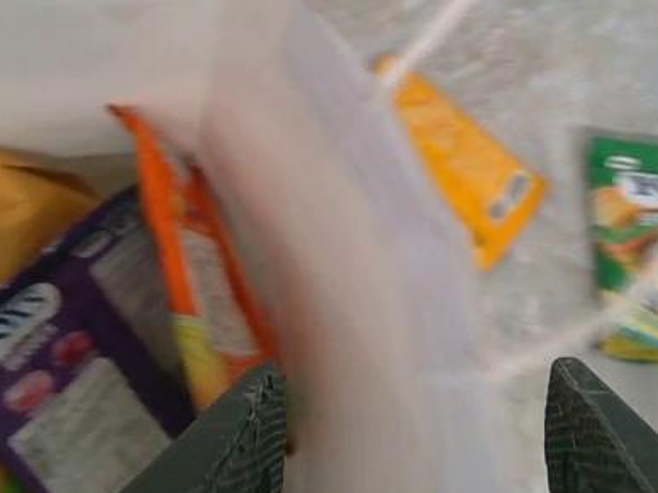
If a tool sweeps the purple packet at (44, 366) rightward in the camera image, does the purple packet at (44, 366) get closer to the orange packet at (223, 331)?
Yes.

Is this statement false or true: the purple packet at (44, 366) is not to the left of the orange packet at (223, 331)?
False.

